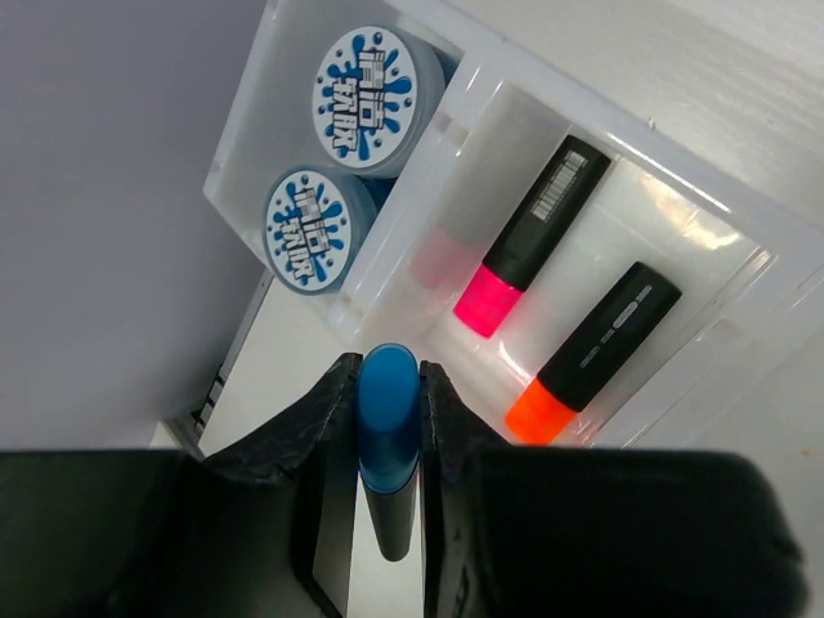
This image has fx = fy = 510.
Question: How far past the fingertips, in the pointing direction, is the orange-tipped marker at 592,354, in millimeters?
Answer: 51 mm

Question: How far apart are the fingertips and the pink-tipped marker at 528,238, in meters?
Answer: 0.121 m

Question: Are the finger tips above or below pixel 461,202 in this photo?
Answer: Below

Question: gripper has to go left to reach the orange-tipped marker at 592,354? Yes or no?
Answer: No

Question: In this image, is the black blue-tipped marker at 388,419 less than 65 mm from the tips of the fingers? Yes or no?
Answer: Yes

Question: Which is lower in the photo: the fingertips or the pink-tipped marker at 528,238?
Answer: The fingertips

